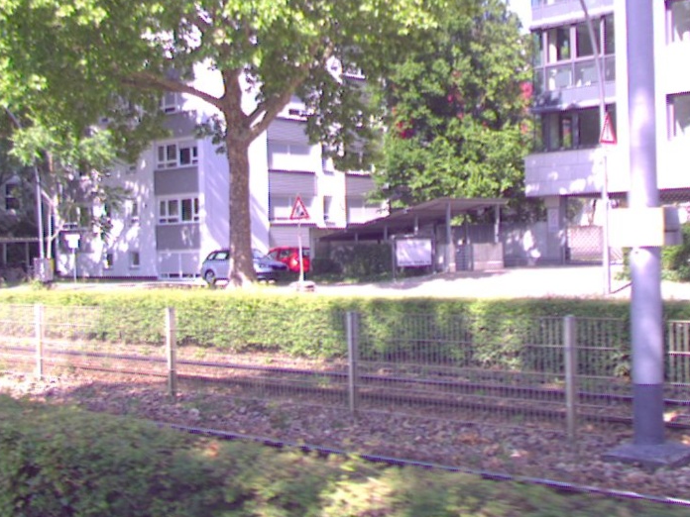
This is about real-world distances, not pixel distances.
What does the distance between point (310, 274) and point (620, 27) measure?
101 ft

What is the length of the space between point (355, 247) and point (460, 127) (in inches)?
696

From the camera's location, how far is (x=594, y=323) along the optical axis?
33.6ft

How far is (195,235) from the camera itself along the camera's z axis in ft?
169

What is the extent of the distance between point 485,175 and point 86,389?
143ft

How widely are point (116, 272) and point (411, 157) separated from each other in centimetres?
1781

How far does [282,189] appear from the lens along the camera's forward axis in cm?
5513

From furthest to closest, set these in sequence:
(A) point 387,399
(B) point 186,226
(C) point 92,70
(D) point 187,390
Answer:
(B) point 186,226 → (C) point 92,70 → (D) point 187,390 → (A) point 387,399

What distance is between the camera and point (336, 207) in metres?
58.4

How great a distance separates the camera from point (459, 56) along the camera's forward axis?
179 ft

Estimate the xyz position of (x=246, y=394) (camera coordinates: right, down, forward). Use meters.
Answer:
(-1.00, 1.35, 10.14)

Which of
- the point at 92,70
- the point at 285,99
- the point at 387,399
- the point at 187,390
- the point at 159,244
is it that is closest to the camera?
the point at 387,399

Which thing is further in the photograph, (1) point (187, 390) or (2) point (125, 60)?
(2) point (125, 60)

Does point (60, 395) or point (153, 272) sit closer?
point (60, 395)

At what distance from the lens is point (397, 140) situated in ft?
190

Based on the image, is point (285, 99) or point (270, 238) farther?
point (270, 238)

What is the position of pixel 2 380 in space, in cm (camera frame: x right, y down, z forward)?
(-429, 149, 1263)

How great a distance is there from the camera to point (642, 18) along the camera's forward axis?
6.39m

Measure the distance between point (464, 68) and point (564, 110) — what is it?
15920 mm

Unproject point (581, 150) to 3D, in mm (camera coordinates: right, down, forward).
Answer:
(9017, -4012, 37230)

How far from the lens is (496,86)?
53.5m

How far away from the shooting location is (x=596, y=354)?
10.3m

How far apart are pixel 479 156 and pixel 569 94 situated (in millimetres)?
18595
